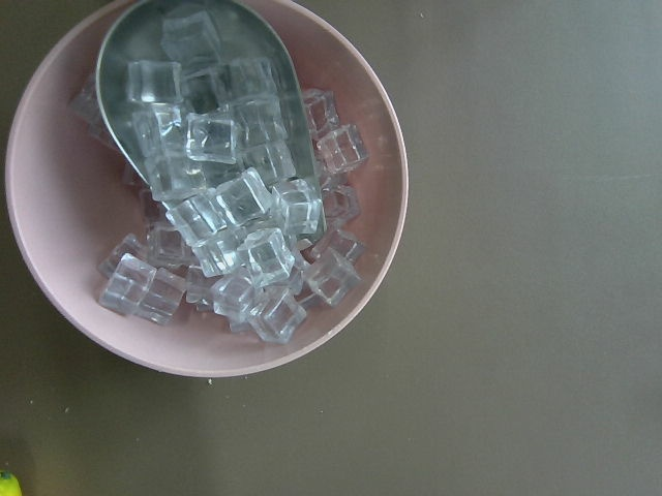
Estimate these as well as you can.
Let me know whether the spot at [227, 118] is farther from the camera than 20 cm. Answer in JSON.
Answer: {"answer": true}
distance camera the spot at [433, 375]
Give it in centimetres. Answer in JSON.
Answer: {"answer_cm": 36.0}
I'd like to know the distance between the spot at [25, 420] and the spot at [227, 118]. Give it in centimetres. Answer in JSON.
Answer: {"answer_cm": 25.6}
